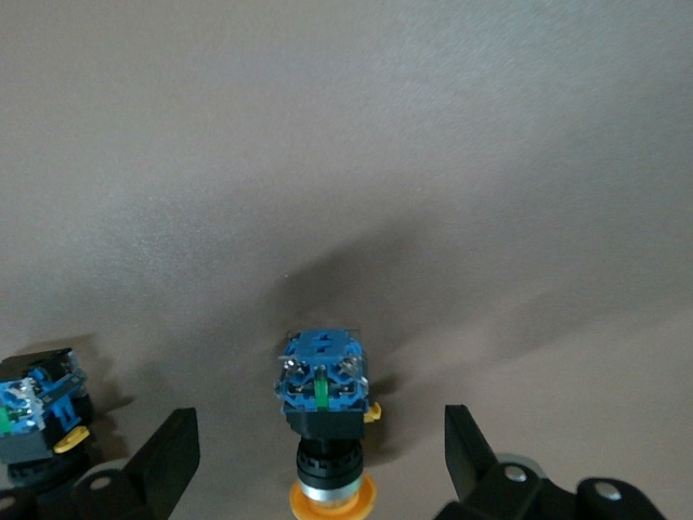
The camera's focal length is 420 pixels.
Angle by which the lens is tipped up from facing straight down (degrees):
15
